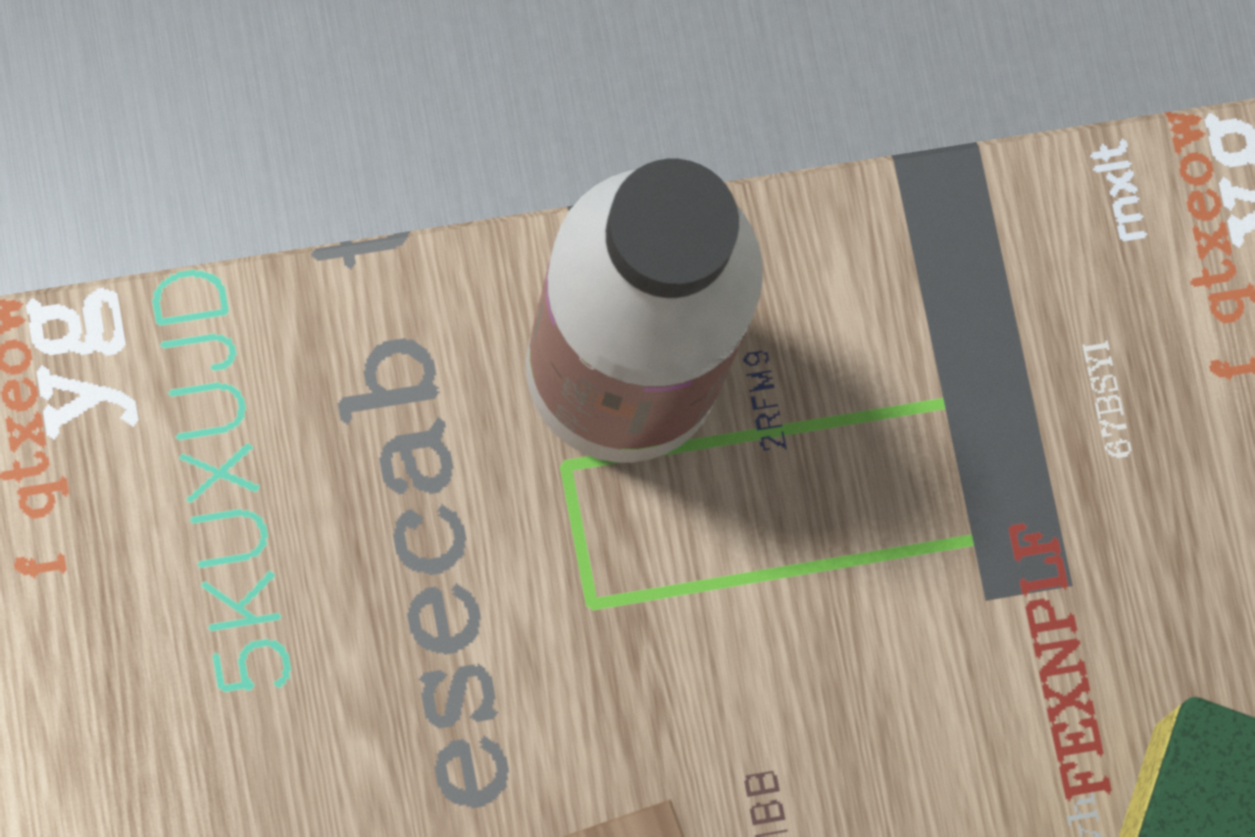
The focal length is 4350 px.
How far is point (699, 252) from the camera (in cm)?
99.9
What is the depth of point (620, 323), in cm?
102.4
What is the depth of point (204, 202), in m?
2.054
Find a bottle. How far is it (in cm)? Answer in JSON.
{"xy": [642, 311], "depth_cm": 101.8}
